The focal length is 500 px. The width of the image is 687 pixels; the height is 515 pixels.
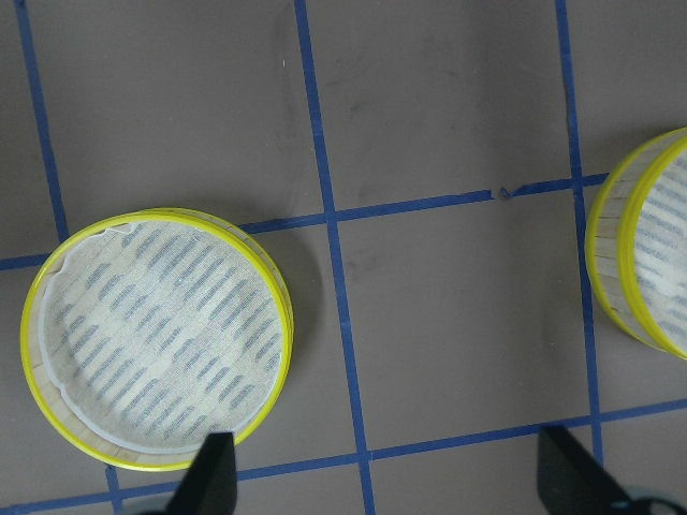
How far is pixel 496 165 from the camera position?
1.533 ft

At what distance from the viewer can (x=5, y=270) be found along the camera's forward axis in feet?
1.482

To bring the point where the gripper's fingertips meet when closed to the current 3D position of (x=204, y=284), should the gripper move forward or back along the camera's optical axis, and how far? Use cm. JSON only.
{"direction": "forward", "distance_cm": 28.0}

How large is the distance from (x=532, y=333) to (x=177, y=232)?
34.9 cm

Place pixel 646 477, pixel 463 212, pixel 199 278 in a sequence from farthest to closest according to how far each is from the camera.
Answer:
pixel 646 477 > pixel 463 212 > pixel 199 278

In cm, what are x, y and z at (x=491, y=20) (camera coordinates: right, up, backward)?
(12.9, 21.3, -45.2)

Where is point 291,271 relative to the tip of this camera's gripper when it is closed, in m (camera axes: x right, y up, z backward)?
(-0.066, 0.043, -0.308)

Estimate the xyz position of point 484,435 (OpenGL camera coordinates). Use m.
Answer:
(0.135, -0.182, -0.497)

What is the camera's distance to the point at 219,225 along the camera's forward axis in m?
0.438

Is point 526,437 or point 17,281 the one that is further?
point 526,437

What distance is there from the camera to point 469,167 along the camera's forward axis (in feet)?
1.530

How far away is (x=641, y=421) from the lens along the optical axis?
1.657 ft

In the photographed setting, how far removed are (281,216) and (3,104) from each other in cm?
26.3

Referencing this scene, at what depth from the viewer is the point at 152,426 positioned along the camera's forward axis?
449 mm

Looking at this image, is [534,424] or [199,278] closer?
[199,278]

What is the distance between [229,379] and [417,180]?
0.251m

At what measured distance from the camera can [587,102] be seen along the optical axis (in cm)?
46.6

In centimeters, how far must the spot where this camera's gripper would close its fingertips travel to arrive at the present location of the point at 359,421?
34.5

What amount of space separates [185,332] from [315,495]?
0.691 ft

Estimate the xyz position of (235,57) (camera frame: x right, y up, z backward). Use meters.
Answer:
(-0.102, 0.176, -0.443)

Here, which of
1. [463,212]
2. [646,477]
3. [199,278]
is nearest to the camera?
[199,278]

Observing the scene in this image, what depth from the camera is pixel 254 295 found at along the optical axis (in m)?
0.441

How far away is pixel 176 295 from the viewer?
44.0 centimetres

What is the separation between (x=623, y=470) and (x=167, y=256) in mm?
500

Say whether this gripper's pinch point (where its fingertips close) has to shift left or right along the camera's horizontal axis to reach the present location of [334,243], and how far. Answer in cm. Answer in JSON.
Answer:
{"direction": "left", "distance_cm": 2.5}

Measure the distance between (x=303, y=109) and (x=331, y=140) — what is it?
0.121ft

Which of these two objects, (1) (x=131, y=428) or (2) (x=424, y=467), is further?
(2) (x=424, y=467)
